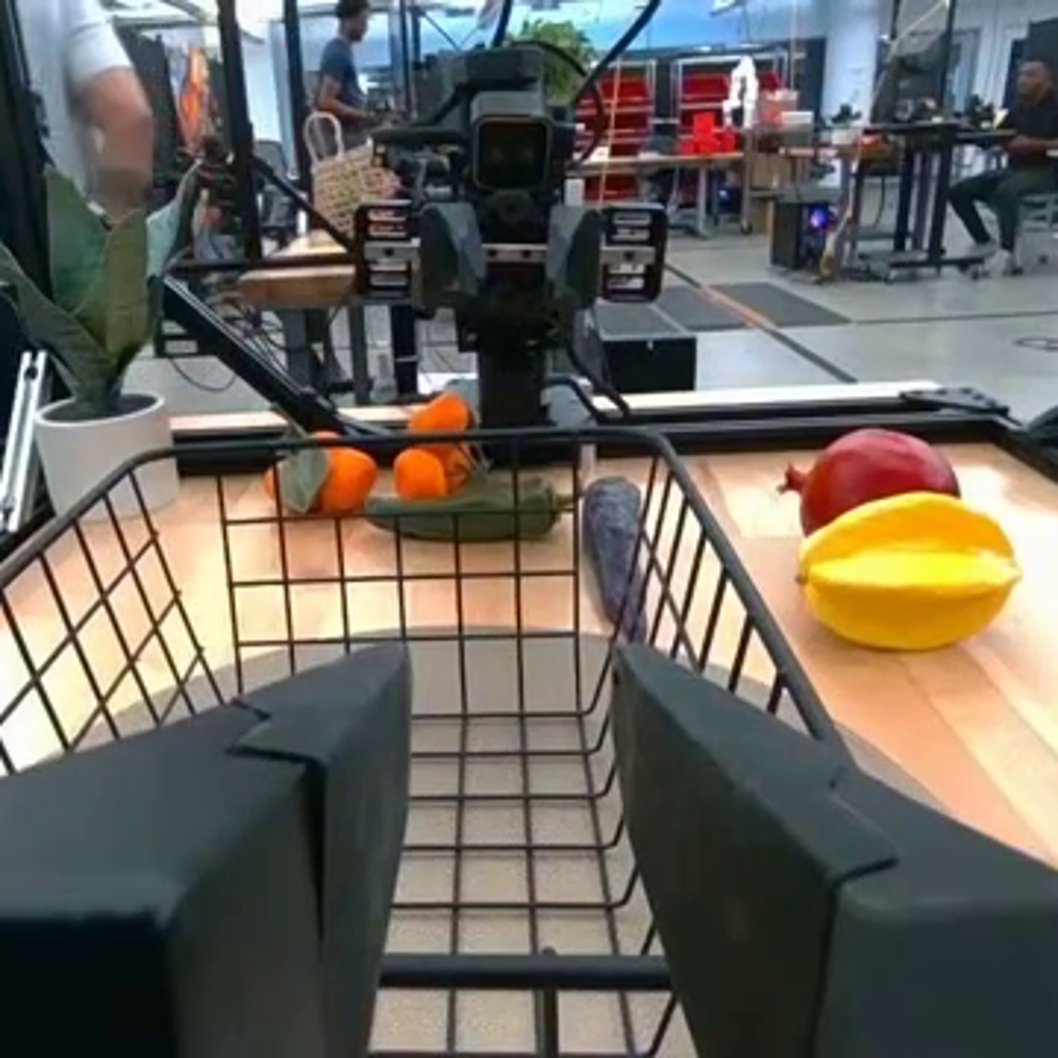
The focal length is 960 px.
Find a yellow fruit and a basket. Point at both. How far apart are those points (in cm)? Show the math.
Yellow fruit: pixel (909, 568), depth ≈ 44.0 cm
Basket: pixel (333, 171), depth ≈ 205.2 cm
Gap in the image plane ≈ 89.5 cm
Depth gap = 205.2 - 44.0 = 161.2 cm
Distance = √(gap in the image plane² + depth gap²) = √(89.5² + 161.2²) = 184.4 cm
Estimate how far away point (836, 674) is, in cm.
44.7
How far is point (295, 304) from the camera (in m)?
1.668
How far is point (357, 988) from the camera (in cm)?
7.3
